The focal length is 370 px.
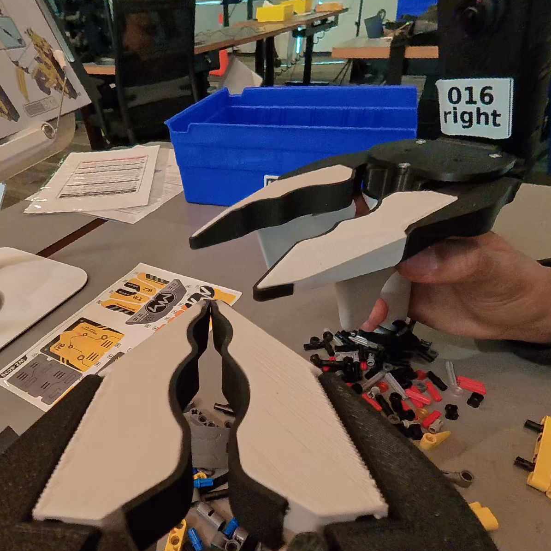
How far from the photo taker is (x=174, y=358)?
0.314 ft

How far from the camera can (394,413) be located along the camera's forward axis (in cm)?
25.0

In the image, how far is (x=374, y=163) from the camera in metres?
0.23

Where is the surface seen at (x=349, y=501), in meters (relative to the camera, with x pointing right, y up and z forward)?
(0.013, -0.041, 0.063)

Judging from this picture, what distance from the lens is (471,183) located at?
204 mm

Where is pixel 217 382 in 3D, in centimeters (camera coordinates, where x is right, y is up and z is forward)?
(-4.5, -8.3, 26.6)

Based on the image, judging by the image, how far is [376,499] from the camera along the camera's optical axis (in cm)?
6.4

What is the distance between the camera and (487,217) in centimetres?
18.6

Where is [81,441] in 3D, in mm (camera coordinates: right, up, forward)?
(-40, -34, 66)

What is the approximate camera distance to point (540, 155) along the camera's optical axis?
2.87 meters

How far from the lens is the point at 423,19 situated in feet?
4.92

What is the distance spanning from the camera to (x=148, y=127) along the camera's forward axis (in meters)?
2.07
